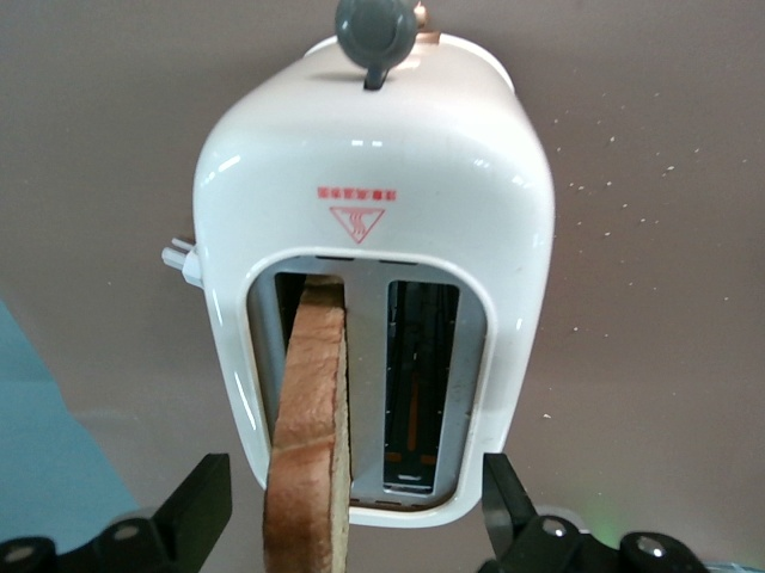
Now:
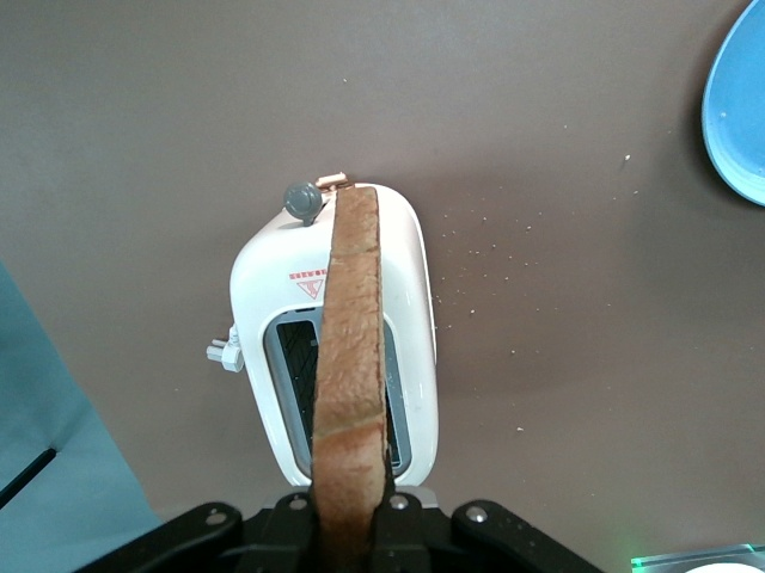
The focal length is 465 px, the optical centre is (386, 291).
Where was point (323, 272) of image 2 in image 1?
[385, 198]
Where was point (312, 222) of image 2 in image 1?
[383, 80]
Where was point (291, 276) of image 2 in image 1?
[320, 192]
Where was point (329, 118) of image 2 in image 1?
out of view
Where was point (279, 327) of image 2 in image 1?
[279, 277]
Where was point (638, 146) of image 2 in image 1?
out of view
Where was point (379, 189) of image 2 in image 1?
[475, 51]
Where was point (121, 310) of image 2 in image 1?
[32, 160]
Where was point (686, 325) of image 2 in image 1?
out of view
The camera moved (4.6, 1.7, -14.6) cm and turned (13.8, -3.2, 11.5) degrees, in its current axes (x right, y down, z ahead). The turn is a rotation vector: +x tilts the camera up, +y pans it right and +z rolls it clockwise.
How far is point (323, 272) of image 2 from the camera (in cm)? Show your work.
In image 1: (385, 198)
Lens distortion: small
With the camera's turn undone = (385, 198) rotated by (-13.8, 3.2, -11.5) degrees = (404, 310)
Parallax in x = 404 - 323 = 81 px
Pixels from centre = 404 - 386 = 18 px
Depth = (focal length * move right - pixels from centre * move ahead) / parallax = (465 * 4.6 - 18 * (-14.6)) / 81 = (2139 - (-262.8)) / 81 = 2401.8 / 81 = 29.7 cm
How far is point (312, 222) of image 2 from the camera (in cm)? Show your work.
In image 1: (383, 80)
Lens distortion: small
With the camera's turn undone = (383, 80) rotated by (-13.8, 3.2, -11.5) degrees = (380, 205)
Parallax in x = 380 - 312 = 68 px
Pixels from centre = 380 - 386 = -6 px
Depth = (focal length * move right - pixels from centre * move ahead) / parallax = (465 * 4.6 - (-6) * (-14.6)) / 68 = (2139 - 87.6) / 68 = 2051.4 / 68 = 30.2 cm
